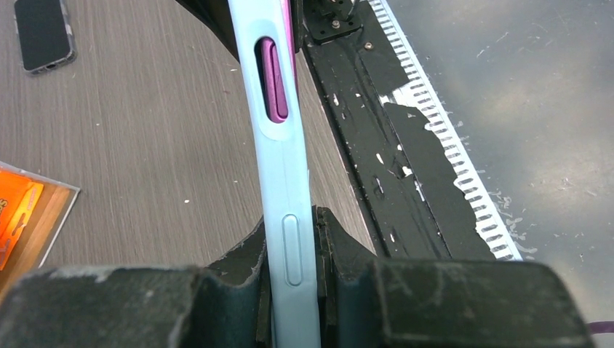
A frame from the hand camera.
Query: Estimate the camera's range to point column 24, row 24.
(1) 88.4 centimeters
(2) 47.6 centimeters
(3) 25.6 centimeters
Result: 2
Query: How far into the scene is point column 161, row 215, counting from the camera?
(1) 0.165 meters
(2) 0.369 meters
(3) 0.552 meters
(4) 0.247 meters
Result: 2
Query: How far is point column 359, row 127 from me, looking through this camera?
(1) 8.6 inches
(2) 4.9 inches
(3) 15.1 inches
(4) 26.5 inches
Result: 3
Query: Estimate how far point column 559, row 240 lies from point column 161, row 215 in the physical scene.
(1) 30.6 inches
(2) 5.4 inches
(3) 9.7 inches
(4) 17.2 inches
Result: 4
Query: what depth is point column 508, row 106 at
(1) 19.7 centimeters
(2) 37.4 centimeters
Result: 2
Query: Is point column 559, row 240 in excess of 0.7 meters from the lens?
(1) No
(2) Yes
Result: 1
